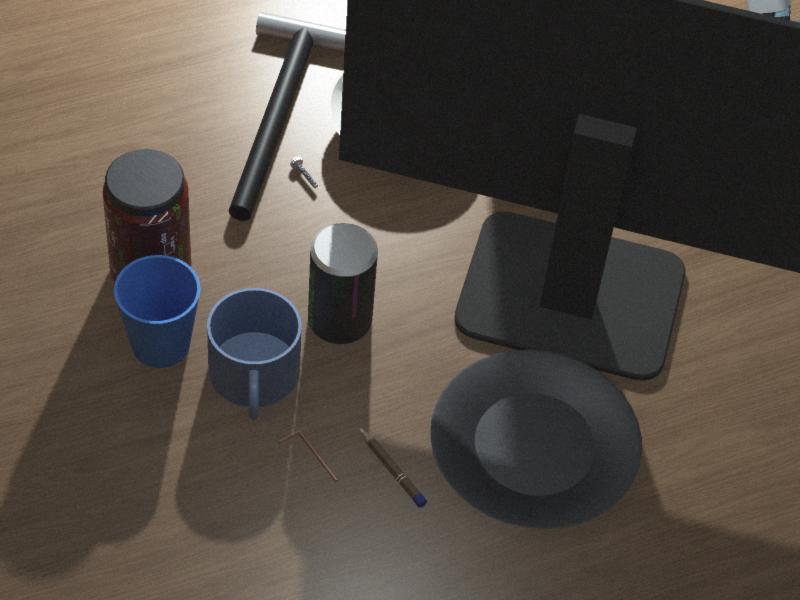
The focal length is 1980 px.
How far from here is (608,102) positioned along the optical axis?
1823mm

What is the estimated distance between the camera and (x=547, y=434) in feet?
6.423

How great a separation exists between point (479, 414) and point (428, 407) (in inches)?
2.03

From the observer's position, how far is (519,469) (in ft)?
6.336

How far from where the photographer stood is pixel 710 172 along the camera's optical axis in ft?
6.100

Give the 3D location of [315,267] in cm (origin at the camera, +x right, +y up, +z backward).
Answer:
(-8.2, 3.2, -192.9)

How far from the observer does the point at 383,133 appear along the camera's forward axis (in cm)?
193.9

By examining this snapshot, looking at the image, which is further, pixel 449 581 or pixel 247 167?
pixel 247 167

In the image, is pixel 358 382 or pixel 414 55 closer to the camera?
pixel 414 55

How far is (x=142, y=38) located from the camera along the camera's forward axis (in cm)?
225.1

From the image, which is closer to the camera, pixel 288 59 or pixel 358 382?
pixel 358 382

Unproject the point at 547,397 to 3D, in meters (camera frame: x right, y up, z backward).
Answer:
(0.148, -0.098, -1.984)

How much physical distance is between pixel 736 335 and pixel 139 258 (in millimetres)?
617

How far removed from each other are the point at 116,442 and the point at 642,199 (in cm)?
56.2

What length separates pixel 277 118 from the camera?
2158 mm

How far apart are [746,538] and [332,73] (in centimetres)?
71.6

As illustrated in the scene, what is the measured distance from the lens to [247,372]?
1.913 meters
